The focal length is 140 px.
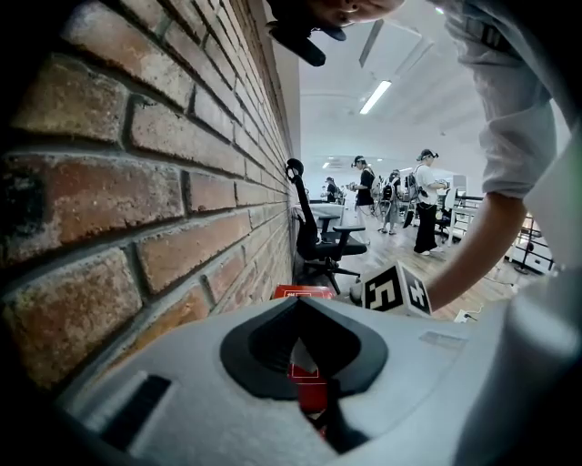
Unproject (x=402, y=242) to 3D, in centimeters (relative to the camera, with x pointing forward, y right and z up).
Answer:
(237.5, 219.4, -20.3)

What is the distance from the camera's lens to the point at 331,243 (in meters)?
1.188

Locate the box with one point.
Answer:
(309,387)

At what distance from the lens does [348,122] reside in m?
2.880

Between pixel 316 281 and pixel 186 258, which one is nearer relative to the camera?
pixel 186 258

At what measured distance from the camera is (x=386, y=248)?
213.5 centimetres

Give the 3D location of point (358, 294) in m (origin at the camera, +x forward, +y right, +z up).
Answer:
(0.174, 0.090, -0.087)

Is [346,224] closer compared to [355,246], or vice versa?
[355,246]

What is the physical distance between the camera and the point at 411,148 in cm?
312.2

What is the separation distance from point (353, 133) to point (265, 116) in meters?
3.871

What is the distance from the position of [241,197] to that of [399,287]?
0.289m

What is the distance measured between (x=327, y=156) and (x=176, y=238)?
4.326 metres

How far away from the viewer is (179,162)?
10.6cm

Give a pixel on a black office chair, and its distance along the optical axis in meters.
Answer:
[313,239], 1.103 meters

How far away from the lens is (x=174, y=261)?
0.336 ft

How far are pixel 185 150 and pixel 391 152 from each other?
503.1 cm

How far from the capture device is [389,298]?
119mm

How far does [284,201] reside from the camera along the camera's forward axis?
3.001 feet

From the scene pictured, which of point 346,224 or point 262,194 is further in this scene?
point 346,224
